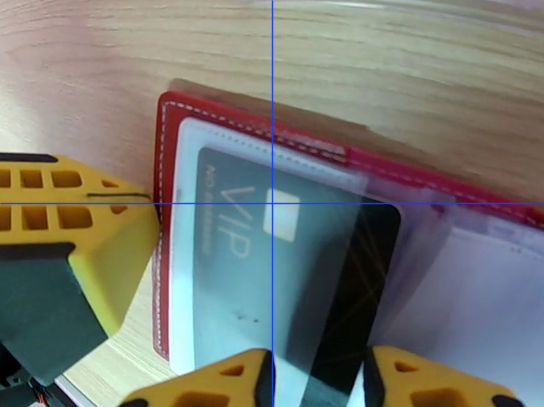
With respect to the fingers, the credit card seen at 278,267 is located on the left.
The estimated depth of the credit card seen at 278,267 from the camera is 9.6 cm.
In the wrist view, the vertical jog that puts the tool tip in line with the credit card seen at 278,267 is 1.9 cm up.
